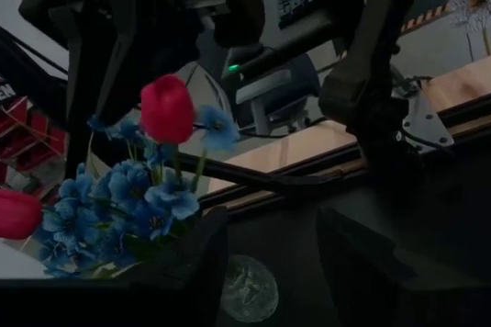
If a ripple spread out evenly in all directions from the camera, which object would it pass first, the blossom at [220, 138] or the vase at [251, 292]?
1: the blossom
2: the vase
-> 1
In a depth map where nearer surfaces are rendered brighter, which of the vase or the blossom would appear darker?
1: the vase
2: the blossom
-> 1
